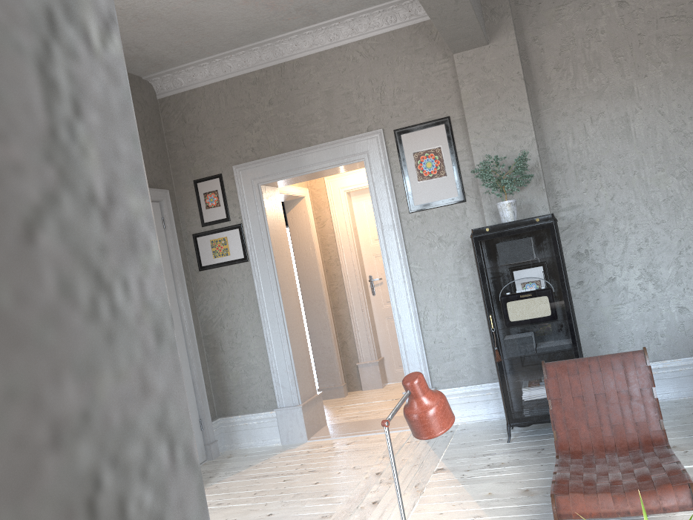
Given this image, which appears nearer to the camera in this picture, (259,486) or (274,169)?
(259,486)

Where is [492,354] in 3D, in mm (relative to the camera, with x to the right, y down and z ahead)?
(1126, 728, 5040)

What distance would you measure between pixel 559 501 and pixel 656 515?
81cm

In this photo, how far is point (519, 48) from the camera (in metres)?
4.86

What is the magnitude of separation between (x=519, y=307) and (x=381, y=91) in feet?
6.79

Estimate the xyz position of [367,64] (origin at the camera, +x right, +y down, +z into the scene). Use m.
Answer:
(0.17, -1.57, 5.24)

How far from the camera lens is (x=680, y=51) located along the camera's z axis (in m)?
4.52

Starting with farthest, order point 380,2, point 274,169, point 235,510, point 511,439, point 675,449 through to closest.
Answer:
point 274,169 → point 380,2 → point 511,439 → point 235,510 → point 675,449

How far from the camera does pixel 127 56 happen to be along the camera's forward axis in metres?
5.17

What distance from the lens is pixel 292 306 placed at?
576 centimetres

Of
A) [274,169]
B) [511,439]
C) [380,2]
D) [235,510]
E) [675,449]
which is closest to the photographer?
[675,449]

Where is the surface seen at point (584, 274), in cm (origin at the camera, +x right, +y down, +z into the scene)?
(176, 10, 479)

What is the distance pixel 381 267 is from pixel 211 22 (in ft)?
11.2

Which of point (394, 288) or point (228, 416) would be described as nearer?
point (394, 288)

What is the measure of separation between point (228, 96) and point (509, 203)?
8.66 feet

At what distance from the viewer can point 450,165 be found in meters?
5.06

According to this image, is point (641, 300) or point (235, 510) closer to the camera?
point (235, 510)

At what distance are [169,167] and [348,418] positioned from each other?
278cm

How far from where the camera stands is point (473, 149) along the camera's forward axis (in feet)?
15.8

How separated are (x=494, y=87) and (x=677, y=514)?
120 inches

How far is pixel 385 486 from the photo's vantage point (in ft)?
13.3

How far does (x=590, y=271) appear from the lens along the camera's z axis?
4.78m

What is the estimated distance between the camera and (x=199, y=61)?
18.1 ft
